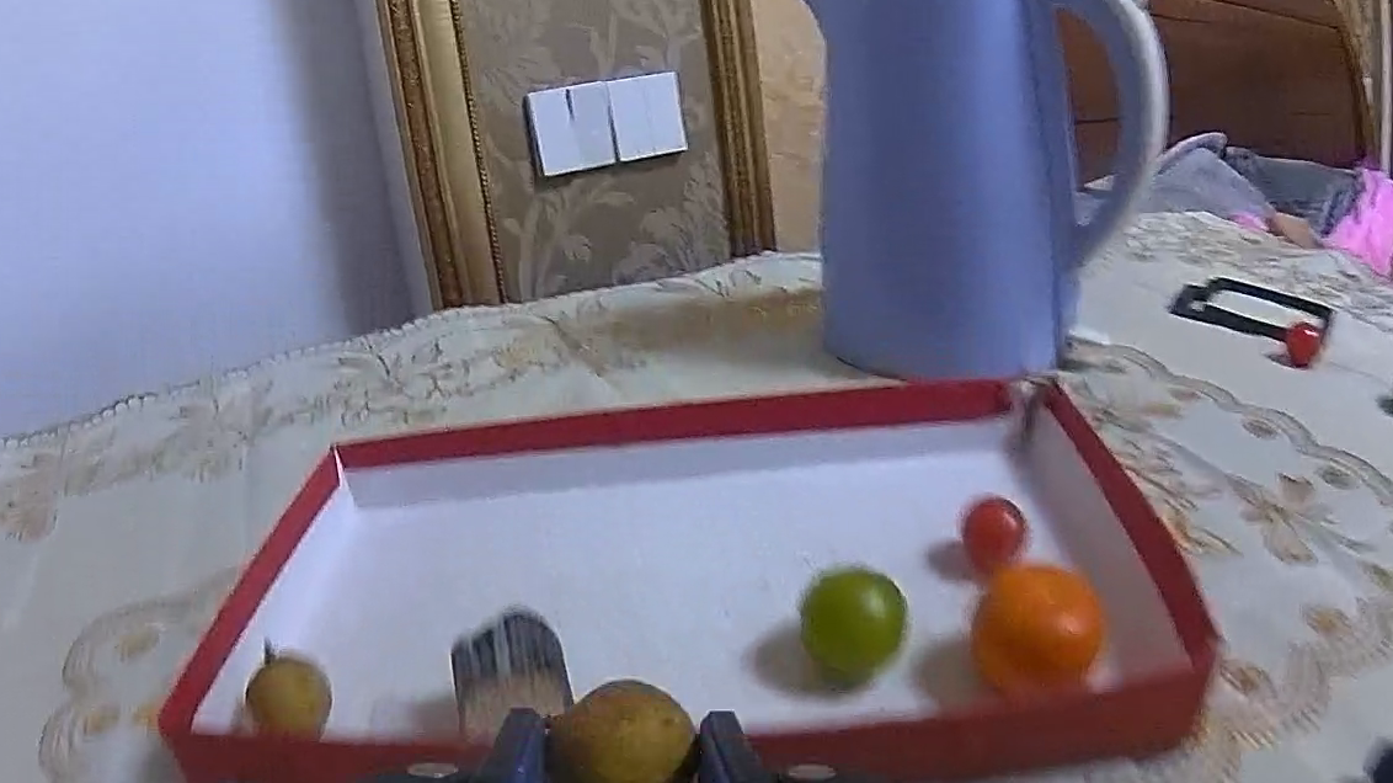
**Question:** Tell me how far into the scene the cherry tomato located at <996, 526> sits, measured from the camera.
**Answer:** 30.4cm.

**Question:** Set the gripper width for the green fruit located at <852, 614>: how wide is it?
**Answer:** 3.2cm.

